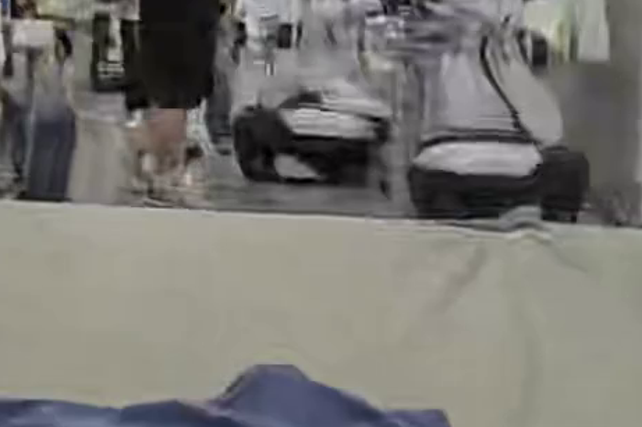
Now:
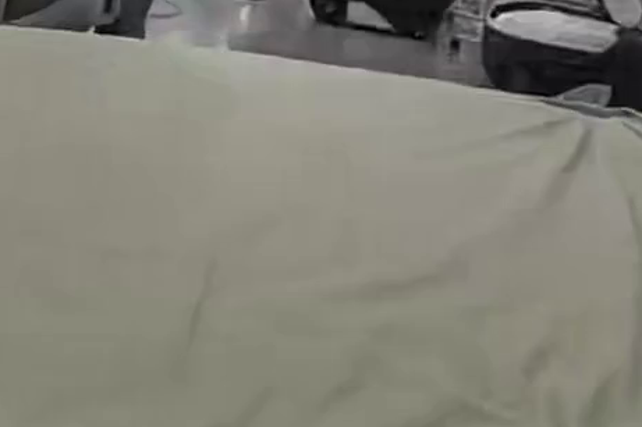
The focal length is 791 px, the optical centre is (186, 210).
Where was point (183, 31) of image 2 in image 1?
[111, 194]
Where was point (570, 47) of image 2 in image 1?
[492, 173]
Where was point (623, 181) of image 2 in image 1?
[518, 284]
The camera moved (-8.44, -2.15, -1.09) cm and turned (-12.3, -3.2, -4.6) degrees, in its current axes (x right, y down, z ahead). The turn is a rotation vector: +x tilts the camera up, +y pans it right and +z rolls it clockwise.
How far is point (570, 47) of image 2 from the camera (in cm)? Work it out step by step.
Match in image 1: (492, 173)
Lens distortion: too large to triangulate
Depth by eye ~ 263.8 cm
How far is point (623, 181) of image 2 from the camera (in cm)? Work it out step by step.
Match in image 1: (518, 284)
Lens distortion: too large to triangulate
Depth by eye ~ 76.1 cm
